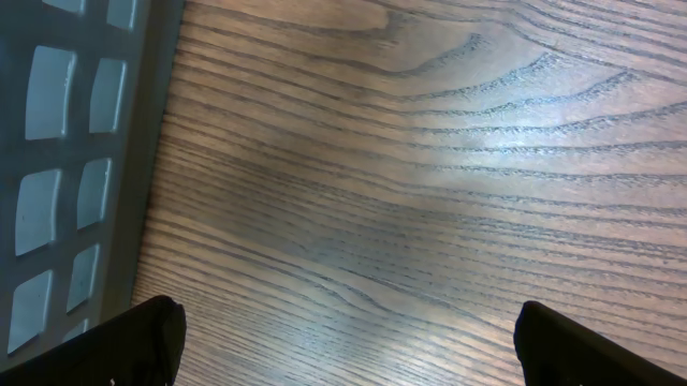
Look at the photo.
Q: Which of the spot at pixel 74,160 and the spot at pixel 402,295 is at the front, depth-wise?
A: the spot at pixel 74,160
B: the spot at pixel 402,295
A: A: the spot at pixel 74,160
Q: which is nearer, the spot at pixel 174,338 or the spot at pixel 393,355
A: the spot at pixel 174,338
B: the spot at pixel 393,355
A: A: the spot at pixel 174,338
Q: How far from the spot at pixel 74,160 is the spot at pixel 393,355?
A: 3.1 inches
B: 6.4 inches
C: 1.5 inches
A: B: 6.4 inches
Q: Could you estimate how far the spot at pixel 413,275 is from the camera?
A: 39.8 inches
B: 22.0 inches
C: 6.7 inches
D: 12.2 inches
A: C: 6.7 inches
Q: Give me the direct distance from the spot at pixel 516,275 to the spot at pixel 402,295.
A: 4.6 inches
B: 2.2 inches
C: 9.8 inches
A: B: 2.2 inches
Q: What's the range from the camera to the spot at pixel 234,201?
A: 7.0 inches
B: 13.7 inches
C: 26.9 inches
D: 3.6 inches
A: A: 7.0 inches
